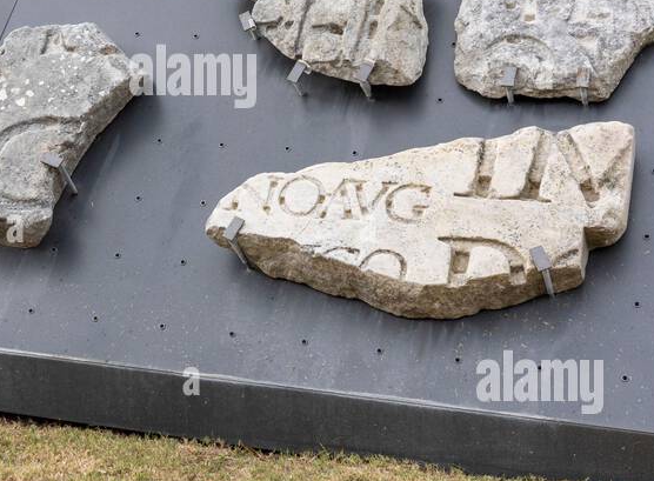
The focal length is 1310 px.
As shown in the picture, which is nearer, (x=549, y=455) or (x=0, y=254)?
(x=549, y=455)

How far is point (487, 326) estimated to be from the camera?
3.60 meters

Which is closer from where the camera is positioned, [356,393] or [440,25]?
[356,393]

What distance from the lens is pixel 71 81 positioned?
4137mm

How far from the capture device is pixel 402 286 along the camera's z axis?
140 inches

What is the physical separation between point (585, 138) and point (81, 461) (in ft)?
5.39

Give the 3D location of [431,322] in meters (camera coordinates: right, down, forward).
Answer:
(0.28, 0.22, 3.64)

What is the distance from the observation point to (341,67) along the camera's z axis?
4.05m

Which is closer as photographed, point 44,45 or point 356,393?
point 356,393

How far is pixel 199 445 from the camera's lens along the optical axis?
3.70 meters

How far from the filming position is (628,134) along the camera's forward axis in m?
3.68

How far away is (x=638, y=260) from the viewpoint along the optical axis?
11.8 feet

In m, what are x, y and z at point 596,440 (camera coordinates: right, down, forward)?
(0.66, 0.49, 3.37)

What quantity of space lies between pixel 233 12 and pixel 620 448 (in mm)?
1931

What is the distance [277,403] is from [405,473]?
39 cm

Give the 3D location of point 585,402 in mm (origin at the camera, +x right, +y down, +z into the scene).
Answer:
(641, 402, 3419)

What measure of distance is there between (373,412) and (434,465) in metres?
0.20

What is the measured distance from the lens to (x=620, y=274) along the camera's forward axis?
360cm

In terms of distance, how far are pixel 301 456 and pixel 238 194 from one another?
2.51ft

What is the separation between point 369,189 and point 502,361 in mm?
612

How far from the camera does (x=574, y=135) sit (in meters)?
3.71
